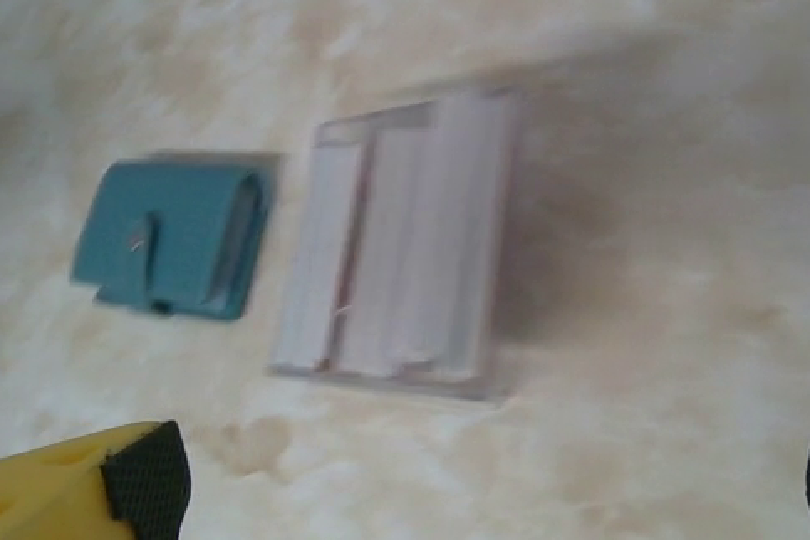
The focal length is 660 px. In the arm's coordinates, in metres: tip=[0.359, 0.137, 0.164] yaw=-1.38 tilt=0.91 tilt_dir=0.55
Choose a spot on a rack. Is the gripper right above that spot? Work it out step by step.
Rack: at (403, 249)
Going straight down, the gripper lands at: (679, 460)
Gap right in the picture ≈ -0.065 m
Gap up in the picture ≈ 0.063 m
Picture right, in the arm's axes = (cos(yaw), sin(yaw)) = (cos(-1.38), sin(-1.38)) = (0.190, -0.982)
Picture up, in the arm's axes = (-sin(yaw), cos(yaw)) = (0.982, 0.190)
Move = gap right * picture right + gap up * picture up = -0.065 * (0.190, -0.982) + 0.063 * (0.982, 0.190) = (0.050, 0.076) m
Goal = tip + move = (0.359, 0.137) + (0.050, 0.076) = (0.409, 0.213) m
Distance to move = sqrt(0.050^2 + 0.076^2) = 0.091 m
Lined up (within 0.02 m)? 0.091 >= 0.02, so no
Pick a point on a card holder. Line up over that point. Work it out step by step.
Card holder: at (173, 240)
Going straight down, the gripper lands at: (679, 460)
Gap right in the picture ≈ -0.224 m
Gap up in the picture ≈ 0.101 m
Picture right, in the arm's axes = (cos(yaw), sin(yaw)) = (cos(-1.38), sin(-1.38)) = (0.190, -0.982)
Picture up, in the arm's axes = (-sin(yaw), cos(yaw)) = (0.982, 0.190)
Move = gap right * picture right + gap up * picture up = -0.224 * (0.190, -0.982) + 0.101 * (0.982, 0.190) = (0.057, 0.239) m
Goal = tip + move = (0.359, 0.137) + (0.057, 0.239) = (0.416, 0.376) m
Distance to move = sqrt(0.057^2 + 0.239^2) = 0.246 m
Lined up already (within 0.02 m)? 0.246 >= 0.02, so no
